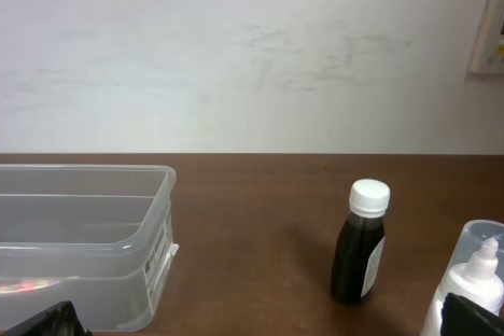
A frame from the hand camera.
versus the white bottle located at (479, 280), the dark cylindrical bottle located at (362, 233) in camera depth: farther
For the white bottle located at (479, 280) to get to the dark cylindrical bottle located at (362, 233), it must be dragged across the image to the left.
